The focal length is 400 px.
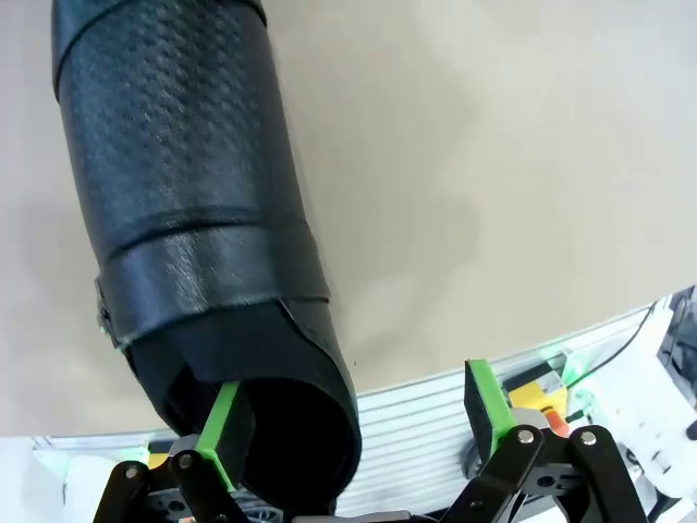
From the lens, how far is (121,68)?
3.55 inches

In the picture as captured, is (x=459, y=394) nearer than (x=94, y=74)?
No

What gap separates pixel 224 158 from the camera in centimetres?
10.0

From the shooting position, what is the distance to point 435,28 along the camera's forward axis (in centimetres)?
14.5

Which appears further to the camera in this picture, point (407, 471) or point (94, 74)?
point (407, 471)

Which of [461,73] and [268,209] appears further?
[461,73]

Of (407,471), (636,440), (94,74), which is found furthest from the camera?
(407,471)

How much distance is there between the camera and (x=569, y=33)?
0.151 meters

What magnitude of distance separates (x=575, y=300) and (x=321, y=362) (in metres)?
0.217

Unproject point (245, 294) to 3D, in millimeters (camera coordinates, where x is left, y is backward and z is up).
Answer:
(26, -95, -7)

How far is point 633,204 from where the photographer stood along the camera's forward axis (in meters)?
0.213

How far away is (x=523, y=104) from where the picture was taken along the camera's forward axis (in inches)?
6.63

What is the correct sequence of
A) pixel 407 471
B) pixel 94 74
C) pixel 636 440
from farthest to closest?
pixel 407 471 > pixel 636 440 > pixel 94 74

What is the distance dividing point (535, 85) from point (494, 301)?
12.8 centimetres

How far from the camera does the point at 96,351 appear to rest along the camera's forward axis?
0.199m

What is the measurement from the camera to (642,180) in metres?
0.204

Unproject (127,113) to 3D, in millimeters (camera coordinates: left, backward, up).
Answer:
(63, -93, 43)

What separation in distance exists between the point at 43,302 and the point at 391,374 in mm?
220

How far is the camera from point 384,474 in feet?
1.908

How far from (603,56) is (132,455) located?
2.142 feet

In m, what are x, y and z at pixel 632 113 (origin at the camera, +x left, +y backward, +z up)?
(-0.164, -0.179, 0.091)

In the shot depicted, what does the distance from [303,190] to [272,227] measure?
0.241ft

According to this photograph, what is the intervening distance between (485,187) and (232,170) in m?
0.134
